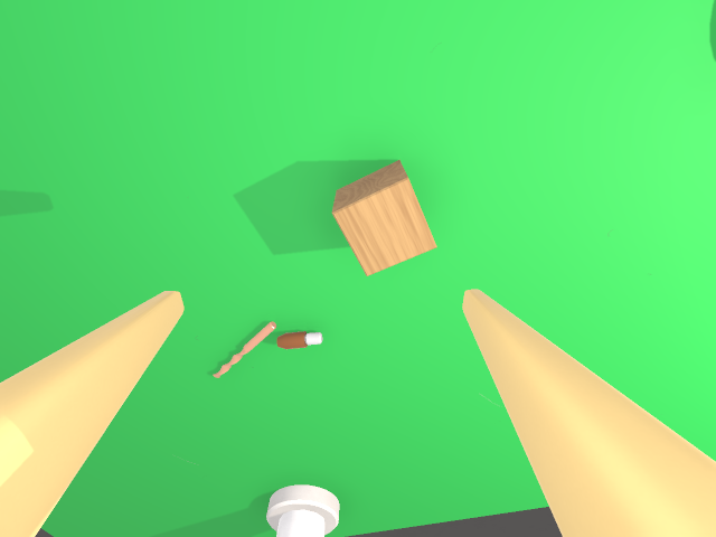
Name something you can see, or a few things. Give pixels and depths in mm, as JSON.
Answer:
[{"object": "plug", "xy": [299, 339], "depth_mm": 292}, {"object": "block", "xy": [383, 219], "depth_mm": 201}]

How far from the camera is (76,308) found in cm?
29.2

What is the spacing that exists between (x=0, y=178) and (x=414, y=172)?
11.31 inches

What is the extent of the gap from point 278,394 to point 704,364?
406mm

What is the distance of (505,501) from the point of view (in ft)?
1.433

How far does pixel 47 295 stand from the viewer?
0.286 meters

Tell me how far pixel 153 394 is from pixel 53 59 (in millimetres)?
287

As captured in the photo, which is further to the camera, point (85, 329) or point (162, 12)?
point (85, 329)

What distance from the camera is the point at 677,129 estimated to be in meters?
0.221

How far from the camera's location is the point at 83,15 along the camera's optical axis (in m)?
0.193

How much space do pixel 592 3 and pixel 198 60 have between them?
0.741 ft

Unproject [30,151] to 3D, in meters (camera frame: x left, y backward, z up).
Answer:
(0.219, -0.229, 0.078)

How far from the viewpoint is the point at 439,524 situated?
174.0cm

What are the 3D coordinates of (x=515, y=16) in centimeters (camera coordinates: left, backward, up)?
(-8.8, -19.2, 14.2)

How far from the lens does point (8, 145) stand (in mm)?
227

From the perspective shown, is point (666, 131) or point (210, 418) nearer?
point (666, 131)

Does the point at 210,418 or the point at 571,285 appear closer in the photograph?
the point at 571,285

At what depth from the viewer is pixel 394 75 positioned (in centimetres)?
20.7
